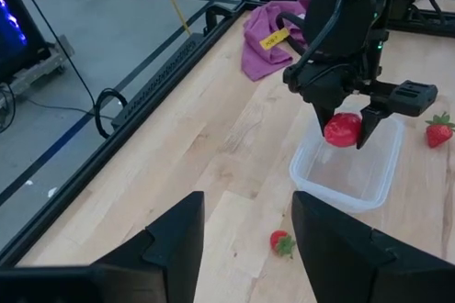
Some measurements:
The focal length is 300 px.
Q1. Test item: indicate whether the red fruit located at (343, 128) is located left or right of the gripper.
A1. Right

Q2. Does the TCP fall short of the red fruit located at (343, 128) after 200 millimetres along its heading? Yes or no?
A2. Yes

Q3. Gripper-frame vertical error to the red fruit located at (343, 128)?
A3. Down: 42 millimetres

